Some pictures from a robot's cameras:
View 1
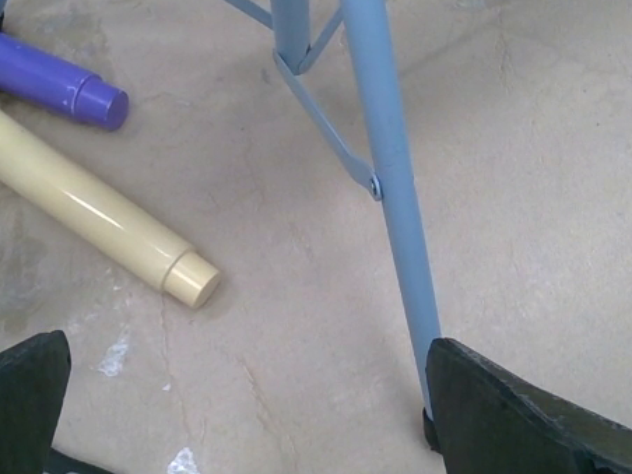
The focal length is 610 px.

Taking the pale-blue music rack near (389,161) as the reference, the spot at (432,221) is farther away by 13.7 cm.
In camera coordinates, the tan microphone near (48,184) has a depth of 32.6 cm.
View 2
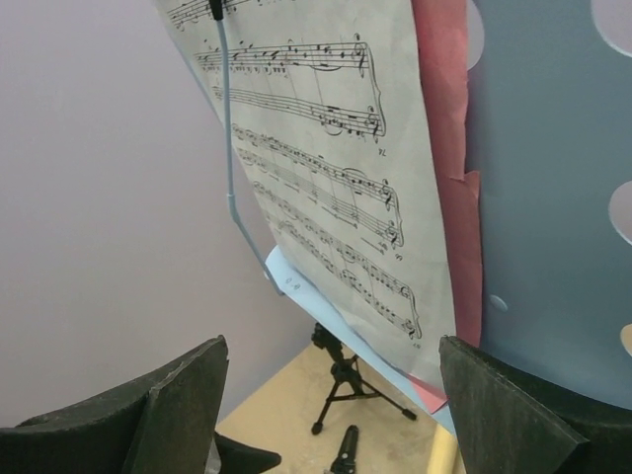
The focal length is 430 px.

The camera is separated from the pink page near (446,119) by 10.9 cm.
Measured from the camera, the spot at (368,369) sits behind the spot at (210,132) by 9.8 cm.
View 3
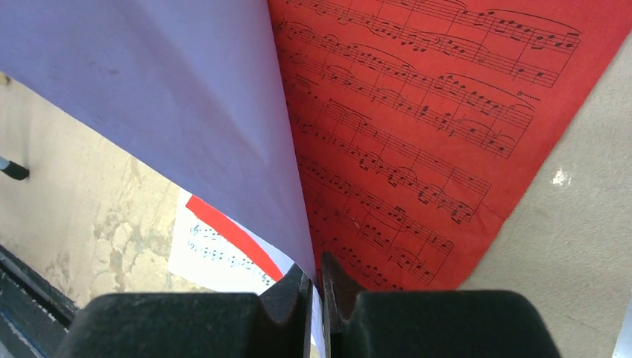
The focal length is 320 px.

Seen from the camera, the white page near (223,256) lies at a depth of 26.3 cm.
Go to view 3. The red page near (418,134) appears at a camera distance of 18.2 cm.
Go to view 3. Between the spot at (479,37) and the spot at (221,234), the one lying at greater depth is the spot at (221,234).
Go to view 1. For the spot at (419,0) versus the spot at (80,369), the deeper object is the spot at (419,0).
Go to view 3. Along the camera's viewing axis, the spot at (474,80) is 16.7 cm out.
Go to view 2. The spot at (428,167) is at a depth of 11.8 cm.
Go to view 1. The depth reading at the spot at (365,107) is 20.4 cm.
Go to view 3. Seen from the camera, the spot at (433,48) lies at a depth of 17.6 cm.
